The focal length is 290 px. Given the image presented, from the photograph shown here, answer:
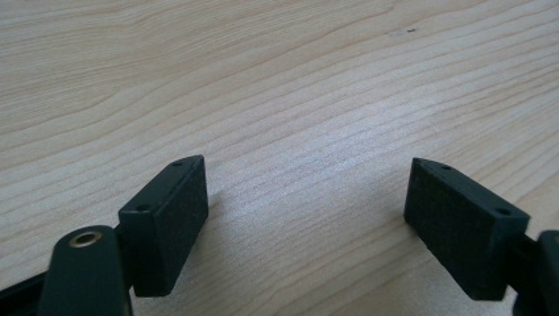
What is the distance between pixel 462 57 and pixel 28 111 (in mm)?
213

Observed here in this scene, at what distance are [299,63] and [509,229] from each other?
112 mm

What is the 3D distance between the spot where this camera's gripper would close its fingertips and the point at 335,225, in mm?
22

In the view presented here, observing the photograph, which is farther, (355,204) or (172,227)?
(355,204)

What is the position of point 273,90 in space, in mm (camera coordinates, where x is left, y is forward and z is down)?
(3, 137, -33)

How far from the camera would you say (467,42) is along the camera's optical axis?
0.152 metres

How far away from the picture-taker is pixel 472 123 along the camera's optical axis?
0.423ft

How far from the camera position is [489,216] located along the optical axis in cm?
6.2

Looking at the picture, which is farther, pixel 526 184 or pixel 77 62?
pixel 77 62

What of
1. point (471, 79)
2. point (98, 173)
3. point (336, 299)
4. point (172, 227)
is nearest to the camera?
point (172, 227)

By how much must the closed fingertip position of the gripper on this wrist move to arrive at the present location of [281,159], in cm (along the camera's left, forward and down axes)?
(0.9, 0.7, -0.7)

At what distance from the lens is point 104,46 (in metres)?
0.150

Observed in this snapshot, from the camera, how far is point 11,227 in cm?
10.7

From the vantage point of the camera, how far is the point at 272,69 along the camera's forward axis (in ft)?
0.471

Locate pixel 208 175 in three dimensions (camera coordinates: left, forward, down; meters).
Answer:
(0.029, 0.117, 0.007)

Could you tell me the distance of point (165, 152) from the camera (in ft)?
0.400

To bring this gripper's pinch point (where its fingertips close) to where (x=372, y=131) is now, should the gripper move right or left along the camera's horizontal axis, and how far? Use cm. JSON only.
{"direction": "right", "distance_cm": 3.2}

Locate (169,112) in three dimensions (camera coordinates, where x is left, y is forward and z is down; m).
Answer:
(0.051, 0.131, -0.021)

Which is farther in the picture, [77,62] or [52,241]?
[77,62]

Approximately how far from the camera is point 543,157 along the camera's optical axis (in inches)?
4.76

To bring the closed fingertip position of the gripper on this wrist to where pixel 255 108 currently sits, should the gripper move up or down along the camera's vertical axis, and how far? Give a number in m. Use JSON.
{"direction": "up", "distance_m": 0.030}

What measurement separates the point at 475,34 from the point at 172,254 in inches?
7.18

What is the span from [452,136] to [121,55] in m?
0.165

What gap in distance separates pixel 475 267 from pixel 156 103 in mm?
134

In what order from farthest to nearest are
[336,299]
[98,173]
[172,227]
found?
1. [98,173]
2. [336,299]
3. [172,227]

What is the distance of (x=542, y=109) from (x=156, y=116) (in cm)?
17.8

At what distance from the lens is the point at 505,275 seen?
6.3 cm
